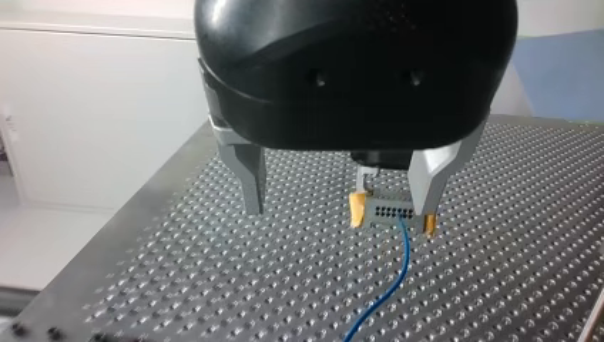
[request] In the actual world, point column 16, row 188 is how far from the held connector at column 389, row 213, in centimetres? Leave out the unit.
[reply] 200.4
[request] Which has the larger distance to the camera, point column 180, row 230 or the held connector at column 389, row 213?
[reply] point column 180, row 230
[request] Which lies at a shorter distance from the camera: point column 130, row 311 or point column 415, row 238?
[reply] point column 130, row 311
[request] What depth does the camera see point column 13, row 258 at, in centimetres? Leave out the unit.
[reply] 145.9
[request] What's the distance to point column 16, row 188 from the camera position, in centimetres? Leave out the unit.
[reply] 185.2
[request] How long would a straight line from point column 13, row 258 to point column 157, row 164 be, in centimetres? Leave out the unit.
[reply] 56.1
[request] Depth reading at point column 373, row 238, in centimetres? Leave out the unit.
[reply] 48.3
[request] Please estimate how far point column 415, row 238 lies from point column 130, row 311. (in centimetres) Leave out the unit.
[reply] 30.0
